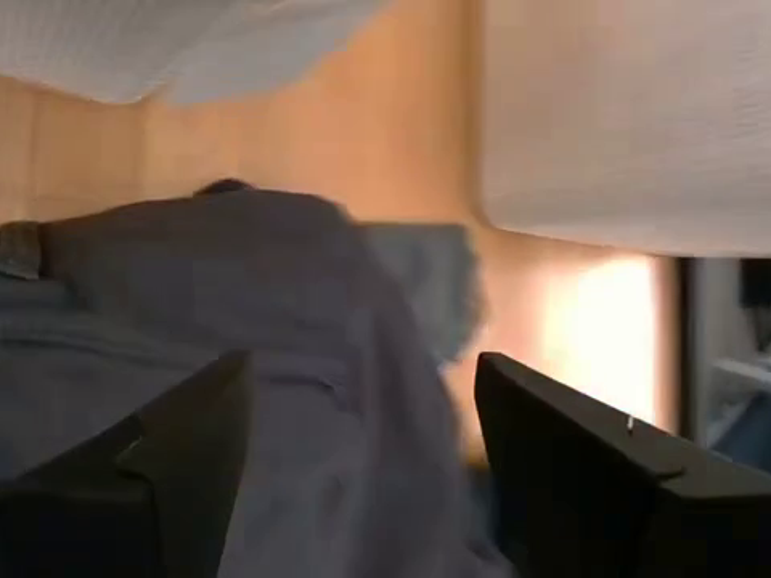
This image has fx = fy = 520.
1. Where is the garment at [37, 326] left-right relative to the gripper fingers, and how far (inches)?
Around 3.7 inches left.
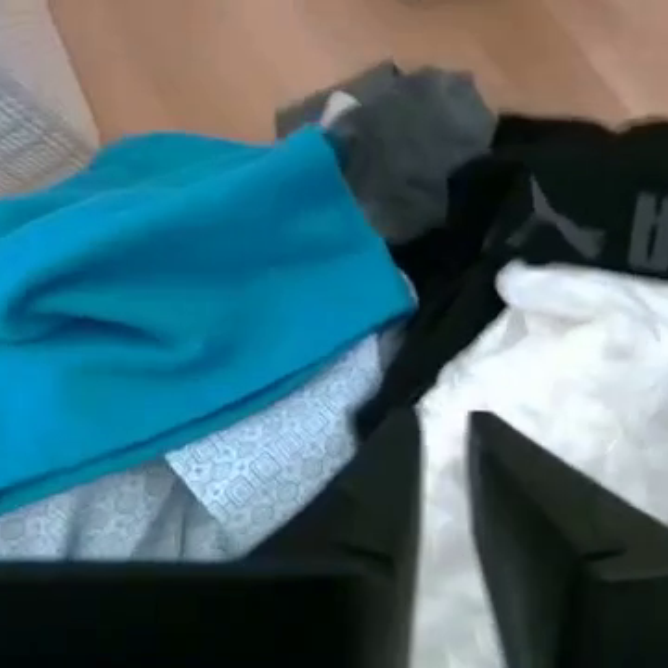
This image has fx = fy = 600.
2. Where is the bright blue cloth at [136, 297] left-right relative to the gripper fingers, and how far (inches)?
Around 4.0 inches left.
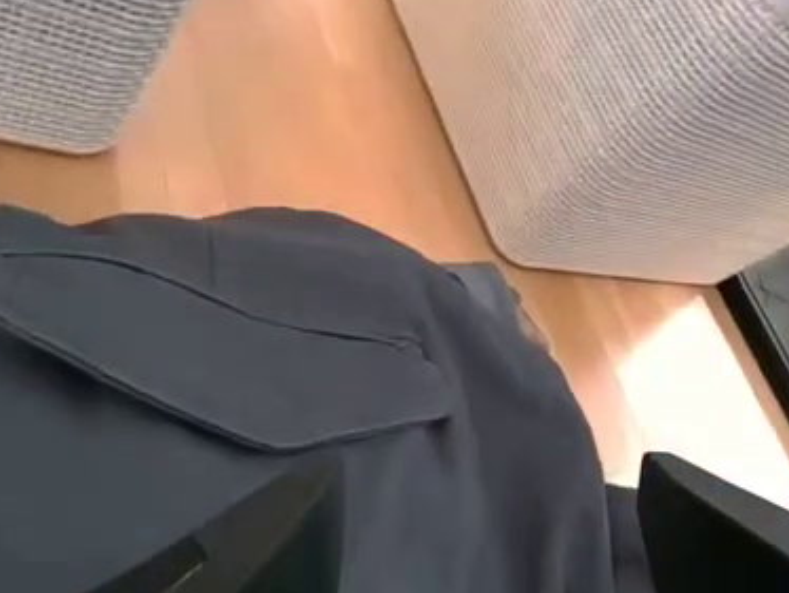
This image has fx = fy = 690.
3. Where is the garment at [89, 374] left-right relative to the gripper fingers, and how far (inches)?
Around 3.9 inches left.
